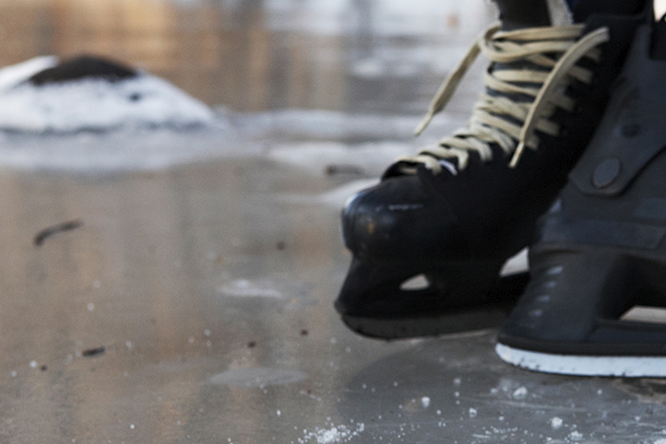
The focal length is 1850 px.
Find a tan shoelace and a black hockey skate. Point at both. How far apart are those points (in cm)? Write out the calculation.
Tan shoelace: at (512, 92), depth ≈ 107.8 cm
Black hockey skate: at (508, 125), depth ≈ 107.0 cm
Gap across the image ≈ 2.0 cm
Depth gap = 107.8 − 107.0 = 0.8 cm
Total distance = √(gap across the image² + depth gap²) = √(2.0² + 0.8²) = 2.2 cm
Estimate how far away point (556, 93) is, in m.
1.069
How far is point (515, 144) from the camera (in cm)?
107.1
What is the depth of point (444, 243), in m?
1.047
